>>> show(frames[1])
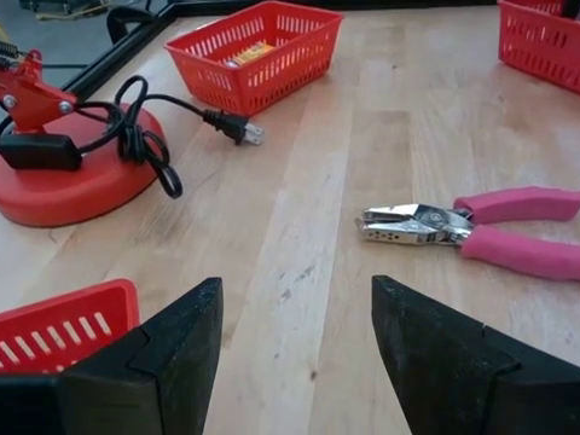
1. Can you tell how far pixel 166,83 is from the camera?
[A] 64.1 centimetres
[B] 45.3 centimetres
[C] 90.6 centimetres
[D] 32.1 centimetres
B
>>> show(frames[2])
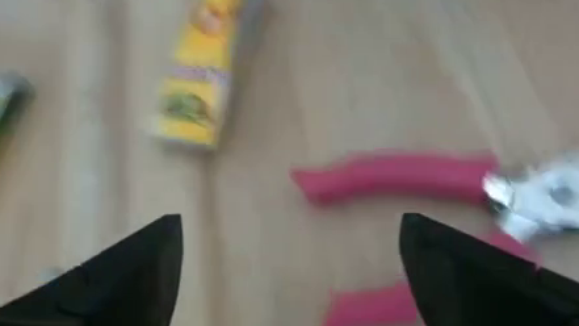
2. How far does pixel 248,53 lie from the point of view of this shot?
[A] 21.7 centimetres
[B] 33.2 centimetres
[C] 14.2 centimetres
A
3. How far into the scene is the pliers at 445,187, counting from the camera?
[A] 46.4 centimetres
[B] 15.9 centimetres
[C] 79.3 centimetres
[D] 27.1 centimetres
B
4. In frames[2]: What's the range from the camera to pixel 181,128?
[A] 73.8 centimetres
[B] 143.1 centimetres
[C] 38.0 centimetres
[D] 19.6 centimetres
D
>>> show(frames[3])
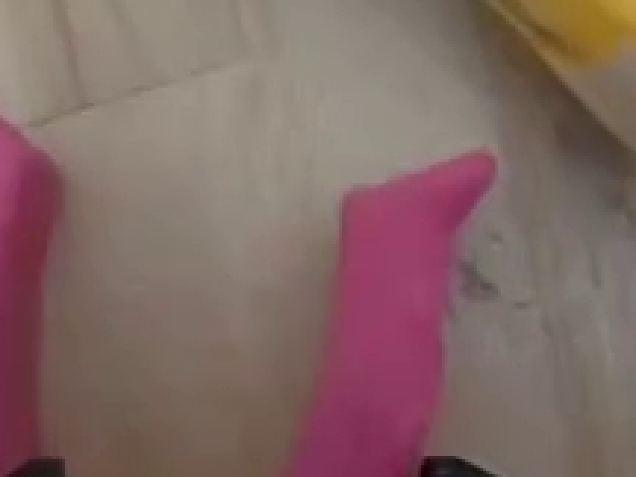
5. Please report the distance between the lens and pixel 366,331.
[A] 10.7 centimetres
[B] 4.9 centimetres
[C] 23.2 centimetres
A
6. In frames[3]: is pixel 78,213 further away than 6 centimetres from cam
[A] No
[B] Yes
B
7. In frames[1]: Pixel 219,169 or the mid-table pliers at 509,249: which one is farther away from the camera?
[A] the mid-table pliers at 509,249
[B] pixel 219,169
B
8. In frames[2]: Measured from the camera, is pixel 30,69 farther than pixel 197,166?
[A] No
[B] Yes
B
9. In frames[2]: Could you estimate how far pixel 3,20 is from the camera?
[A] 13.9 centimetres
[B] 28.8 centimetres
B
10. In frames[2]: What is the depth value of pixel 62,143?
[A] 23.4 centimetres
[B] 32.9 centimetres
A
